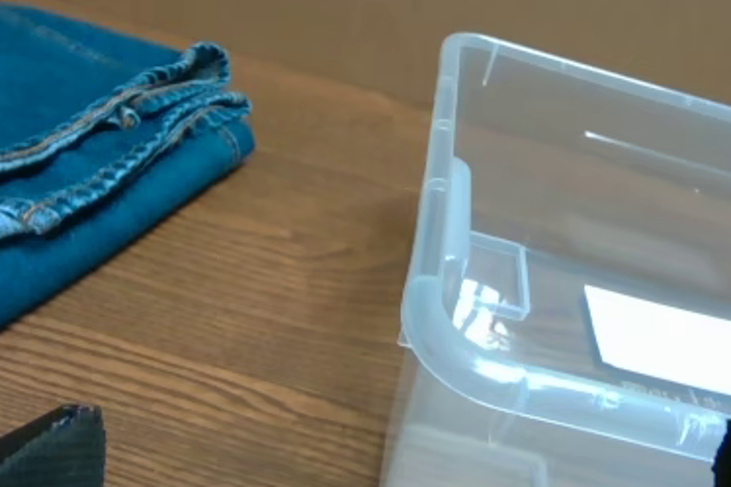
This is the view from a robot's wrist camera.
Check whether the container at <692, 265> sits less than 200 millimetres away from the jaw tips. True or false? False.
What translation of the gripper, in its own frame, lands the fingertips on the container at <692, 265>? 196 millimetres right, 148 millimetres down and 307 millimetres forward.
